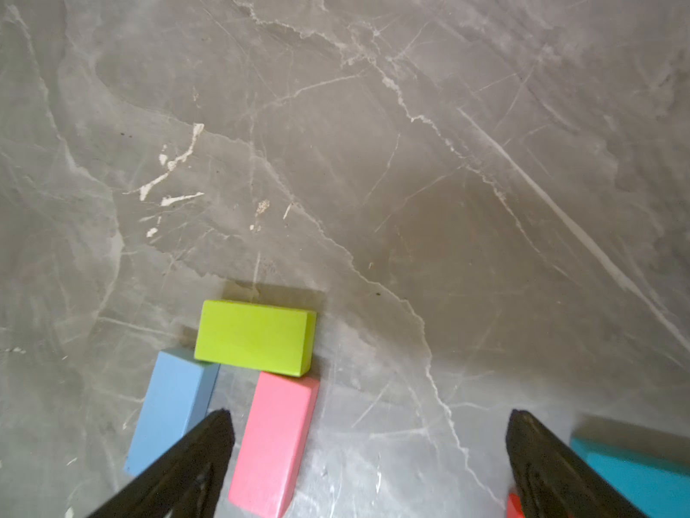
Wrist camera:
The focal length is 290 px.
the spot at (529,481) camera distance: 8 cm
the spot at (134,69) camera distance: 21 cm
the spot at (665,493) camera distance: 11 cm
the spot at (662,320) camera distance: 13 cm
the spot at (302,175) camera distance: 18 cm
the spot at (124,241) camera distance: 19 cm
